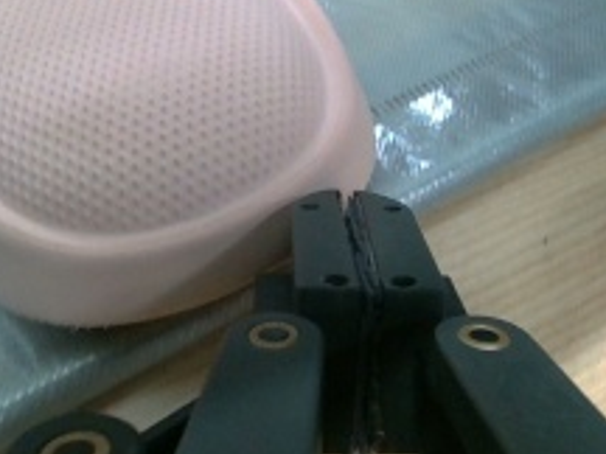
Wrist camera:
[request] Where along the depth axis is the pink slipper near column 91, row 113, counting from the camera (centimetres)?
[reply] 10.6 centimetres
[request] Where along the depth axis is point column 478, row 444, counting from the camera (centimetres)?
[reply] 6.0 centimetres
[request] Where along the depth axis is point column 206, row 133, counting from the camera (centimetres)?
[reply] 10.8 centimetres
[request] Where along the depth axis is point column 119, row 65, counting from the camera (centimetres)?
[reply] 11.2 centimetres
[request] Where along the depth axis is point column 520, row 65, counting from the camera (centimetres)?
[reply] 16.0 centimetres
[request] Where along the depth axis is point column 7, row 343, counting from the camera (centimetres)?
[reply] 11.3 centimetres
